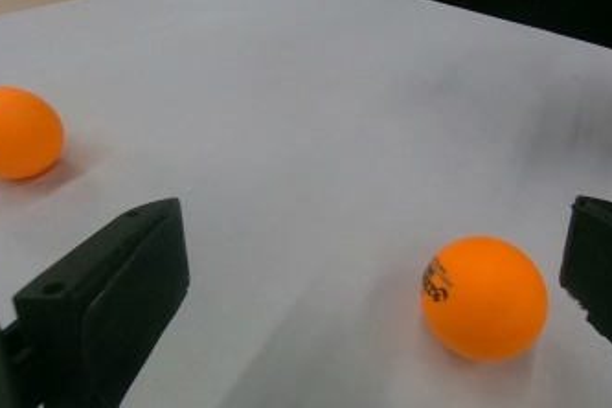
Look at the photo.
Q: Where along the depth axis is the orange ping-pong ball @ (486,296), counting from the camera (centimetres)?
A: 11.8 cm.
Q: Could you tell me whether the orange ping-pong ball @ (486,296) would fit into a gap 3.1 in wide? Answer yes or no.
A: Yes.
